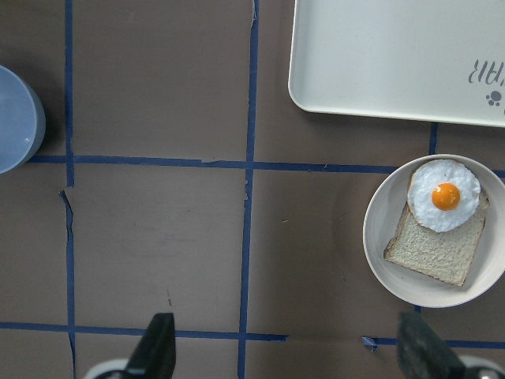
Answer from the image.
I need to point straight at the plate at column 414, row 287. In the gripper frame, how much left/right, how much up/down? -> 19.8cm right / 10.8cm down
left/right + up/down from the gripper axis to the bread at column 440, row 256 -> 22.7cm right / 6.3cm down
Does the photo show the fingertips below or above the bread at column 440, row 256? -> below
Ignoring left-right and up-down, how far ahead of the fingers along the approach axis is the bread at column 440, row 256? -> 31.3cm
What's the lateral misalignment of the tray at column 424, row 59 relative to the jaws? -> 20.4cm right
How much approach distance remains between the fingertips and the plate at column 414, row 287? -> 31.8cm
